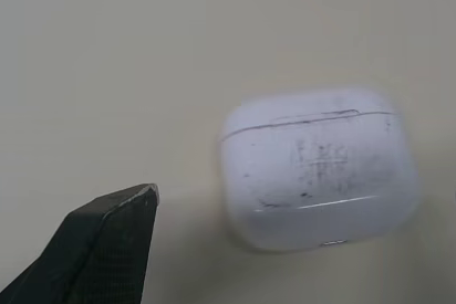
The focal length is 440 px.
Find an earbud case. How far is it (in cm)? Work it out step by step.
Pixel: (317, 168)
Endpoints: (223, 180), (412, 157)
Span in the image = √((412 − 223)² + (180 − 157)²) = 190 px
Physical span ≈ 4.6 cm
Depth = focal length × physical span ÷ span in the image = 440 × 4.6 ÷ 190 = 10.7 cm
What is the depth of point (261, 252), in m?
0.113
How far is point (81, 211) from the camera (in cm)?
7.8
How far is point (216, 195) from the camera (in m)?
0.118
